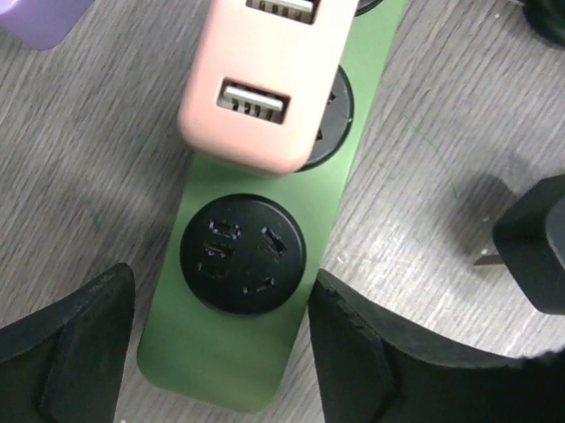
Operator: In which horizontal direction in the image should the gripper be moved to line up with the pink charger?
1) left 2) right
Robot: 2)
Operator: is the green power strip within 2.1 cm of the gripper fingertips, measured straight-line?
1) Yes 2) No
Robot: 2)
Operator: Taking the pink charger as the reference, is the empty round socket closer or farther from the camera's point of view?
1) farther 2) closer
Robot: 1)
Operator: With respect to the picture, does the green power strip head down or up to reach the empty round socket?
1) up 2) down
Robot: 1)
